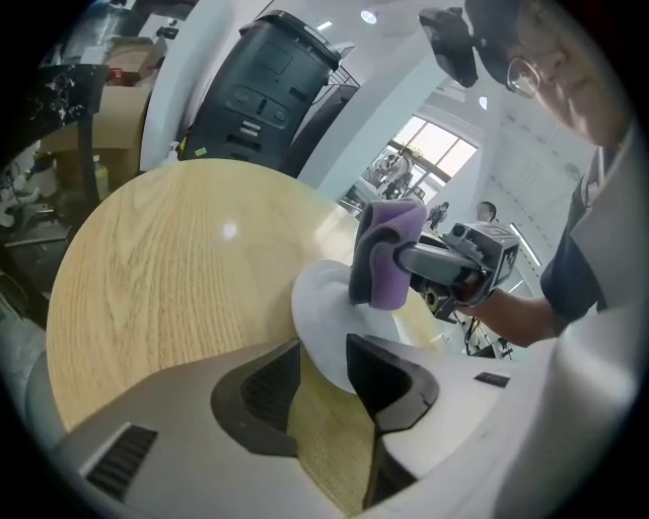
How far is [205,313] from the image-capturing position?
0.273 feet

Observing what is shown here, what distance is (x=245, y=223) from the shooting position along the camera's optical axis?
161 mm

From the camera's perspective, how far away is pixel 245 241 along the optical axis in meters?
0.14

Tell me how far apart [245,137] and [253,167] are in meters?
0.63

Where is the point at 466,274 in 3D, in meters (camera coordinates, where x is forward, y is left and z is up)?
(0.138, -0.163, -0.017)

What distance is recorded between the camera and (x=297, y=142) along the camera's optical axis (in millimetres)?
1002

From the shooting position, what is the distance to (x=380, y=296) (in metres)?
0.15

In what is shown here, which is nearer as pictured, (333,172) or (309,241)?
(309,241)

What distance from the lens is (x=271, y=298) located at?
0.12 meters

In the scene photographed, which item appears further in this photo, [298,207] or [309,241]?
[298,207]

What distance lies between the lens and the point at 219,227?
5.28 inches

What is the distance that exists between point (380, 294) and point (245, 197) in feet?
0.70

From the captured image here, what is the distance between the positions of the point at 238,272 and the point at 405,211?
0.15m

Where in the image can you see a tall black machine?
(274,91)

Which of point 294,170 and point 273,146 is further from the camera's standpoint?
point 294,170

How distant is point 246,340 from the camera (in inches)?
3.55

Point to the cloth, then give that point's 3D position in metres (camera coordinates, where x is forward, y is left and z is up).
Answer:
[384, 253], at (0.133, -0.055, 0.005)

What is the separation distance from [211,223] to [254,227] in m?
0.05

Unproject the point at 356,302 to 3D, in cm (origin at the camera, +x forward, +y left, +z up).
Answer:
(16.5, -3.6, -4.8)
